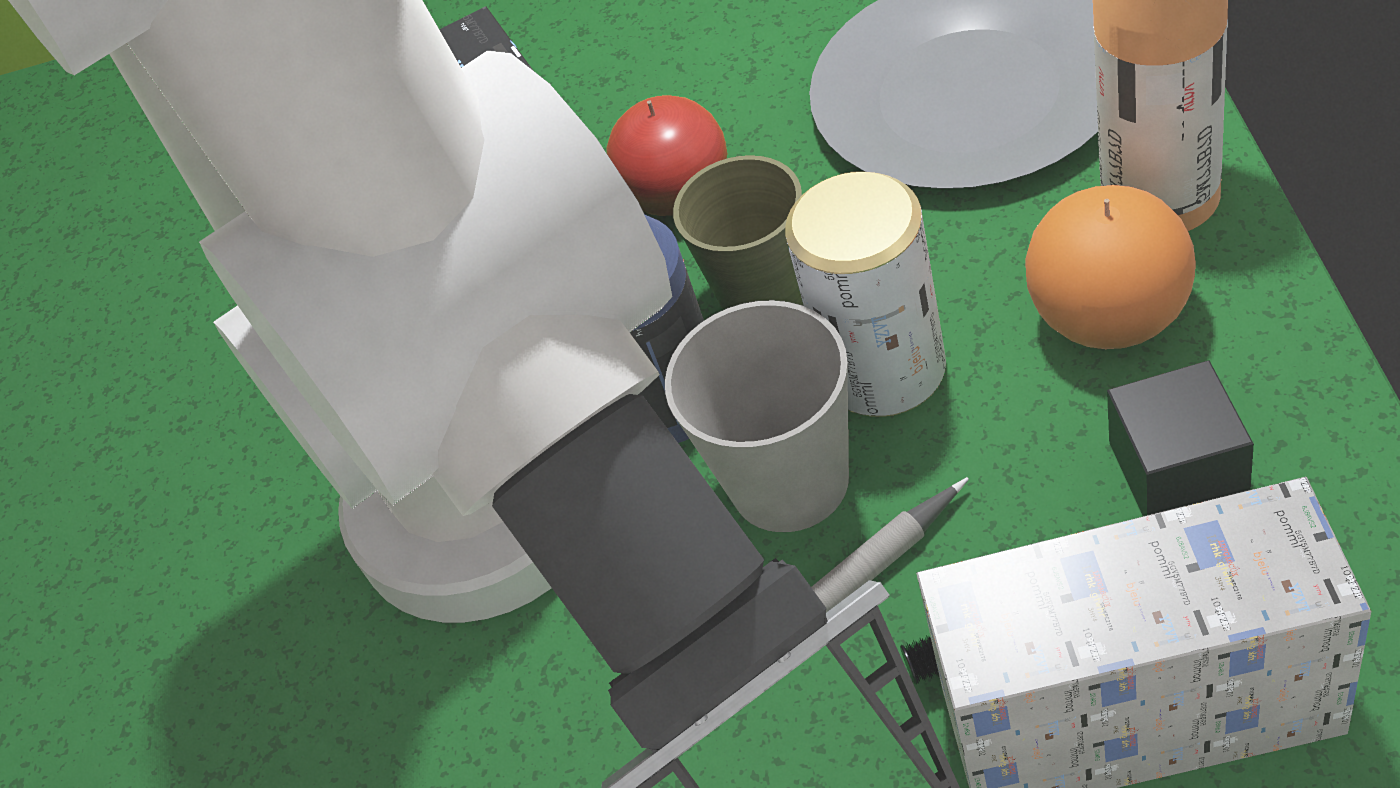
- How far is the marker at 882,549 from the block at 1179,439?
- 14.8 centimetres
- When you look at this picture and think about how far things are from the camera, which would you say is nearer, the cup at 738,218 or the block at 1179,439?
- the block
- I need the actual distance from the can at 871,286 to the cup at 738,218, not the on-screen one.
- 16.0 centimetres
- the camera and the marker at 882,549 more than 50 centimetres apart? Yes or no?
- yes
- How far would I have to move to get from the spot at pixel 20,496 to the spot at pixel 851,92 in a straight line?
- 55.2 centimetres
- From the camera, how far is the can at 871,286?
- 77.3 centimetres
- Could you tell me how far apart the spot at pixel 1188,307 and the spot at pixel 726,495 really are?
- 26.2 centimetres
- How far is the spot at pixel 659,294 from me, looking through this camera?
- 54.7 centimetres
